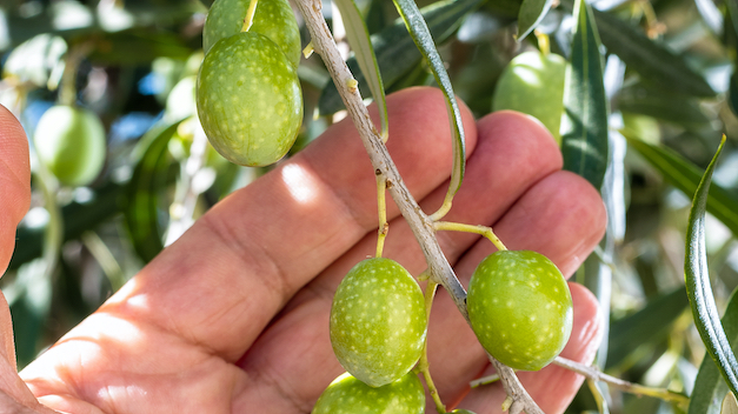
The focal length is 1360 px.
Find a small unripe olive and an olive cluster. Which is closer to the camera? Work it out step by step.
Small unripe olive: pixel (250, 100), depth ≈ 24.5 cm
Olive cluster: pixel (397, 391), depth ≈ 27.2 cm
Compare the depths: 24.5 < 27.2
Answer: small unripe olive
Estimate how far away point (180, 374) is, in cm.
31.8
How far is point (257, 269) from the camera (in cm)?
32.3
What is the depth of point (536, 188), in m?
0.315
